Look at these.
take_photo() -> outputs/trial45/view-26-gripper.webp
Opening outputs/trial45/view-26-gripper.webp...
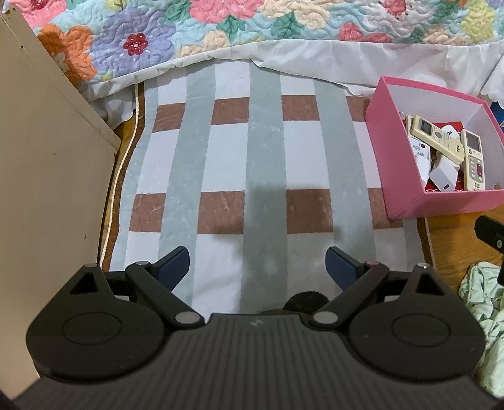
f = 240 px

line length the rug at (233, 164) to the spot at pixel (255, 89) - 0.174m
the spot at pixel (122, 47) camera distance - 0.318m
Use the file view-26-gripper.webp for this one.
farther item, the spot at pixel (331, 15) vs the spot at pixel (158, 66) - the spot at pixel (158, 66)
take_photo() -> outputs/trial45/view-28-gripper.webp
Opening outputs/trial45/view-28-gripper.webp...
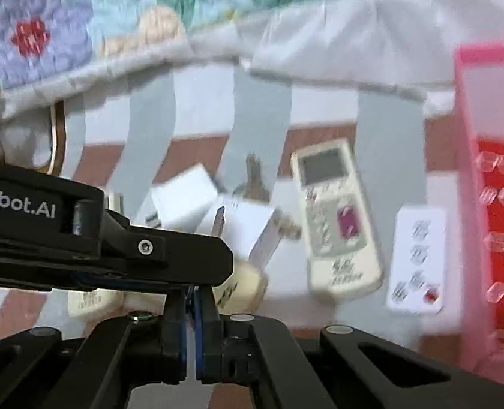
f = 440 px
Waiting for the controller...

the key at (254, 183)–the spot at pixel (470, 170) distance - 0.213m
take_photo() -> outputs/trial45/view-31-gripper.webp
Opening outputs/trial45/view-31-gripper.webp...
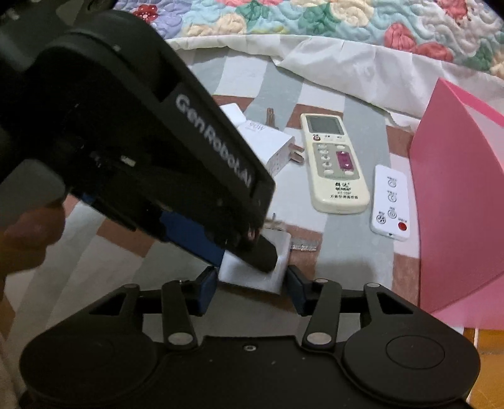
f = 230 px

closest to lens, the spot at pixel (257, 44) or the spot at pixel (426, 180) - the spot at pixel (426, 180)
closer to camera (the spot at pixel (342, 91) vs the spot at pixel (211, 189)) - the spot at pixel (211, 189)
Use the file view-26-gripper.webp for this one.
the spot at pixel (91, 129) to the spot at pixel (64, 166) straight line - 0.098m
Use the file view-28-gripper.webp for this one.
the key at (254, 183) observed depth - 0.401m
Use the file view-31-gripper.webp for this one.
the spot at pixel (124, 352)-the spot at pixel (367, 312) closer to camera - the spot at pixel (124, 352)
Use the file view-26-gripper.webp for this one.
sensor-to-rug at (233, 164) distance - 0.388m
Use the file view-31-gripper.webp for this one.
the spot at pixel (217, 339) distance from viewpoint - 0.058m
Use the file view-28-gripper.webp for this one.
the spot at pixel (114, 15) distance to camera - 0.433m
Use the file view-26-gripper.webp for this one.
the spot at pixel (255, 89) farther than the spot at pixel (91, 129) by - 0.097m
